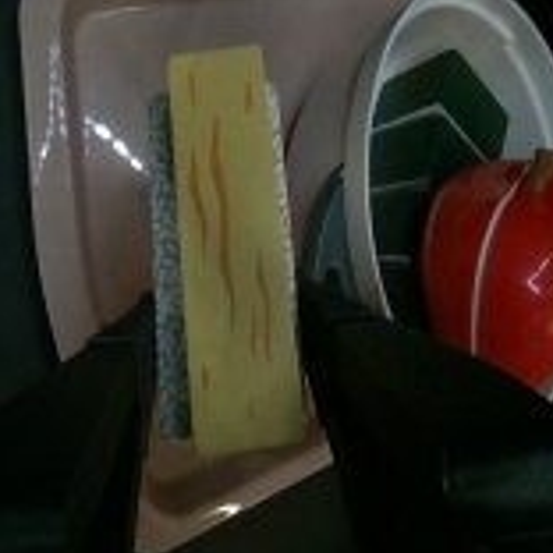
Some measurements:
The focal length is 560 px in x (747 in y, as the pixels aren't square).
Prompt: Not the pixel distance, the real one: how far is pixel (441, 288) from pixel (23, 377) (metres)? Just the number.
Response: 0.140

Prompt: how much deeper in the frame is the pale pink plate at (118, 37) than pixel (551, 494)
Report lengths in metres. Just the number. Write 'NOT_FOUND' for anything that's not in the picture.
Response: 0.123

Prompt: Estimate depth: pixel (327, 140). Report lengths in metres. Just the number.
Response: 0.200

